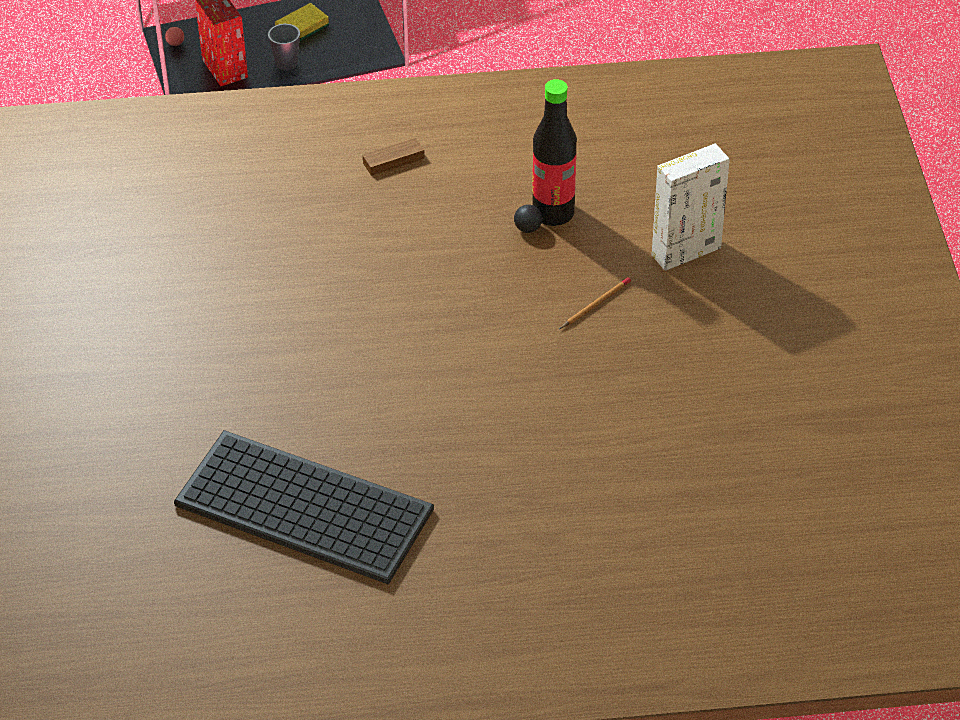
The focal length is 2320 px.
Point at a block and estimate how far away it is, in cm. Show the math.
Pixel: (393, 156)
Endpoints: (365, 165), (422, 147)
Apparent size = √((422 - 365)² + (165 - 147)²) = 60 px
Real size ≈ 8.9 cm
Depth = focal length × real size / apparent size = 2320 × 8.9 / 60 = 344.1 cm
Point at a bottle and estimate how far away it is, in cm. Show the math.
Pixel: (554, 159)
Endpoints: (533, 152), (575, 152)
Apparent size = 575 - 533 = 42 px
Real size ≈ 5.8 cm
Depth = focal length × real size / apparent size = 2320 × 5.8 / 42 = 320.4 cm
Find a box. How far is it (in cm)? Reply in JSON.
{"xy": [689, 206], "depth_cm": 313.7}
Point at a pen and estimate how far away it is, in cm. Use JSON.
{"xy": [596, 302], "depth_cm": 315.7}
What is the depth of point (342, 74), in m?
4.831
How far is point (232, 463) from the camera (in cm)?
295.4
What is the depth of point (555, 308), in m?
3.159
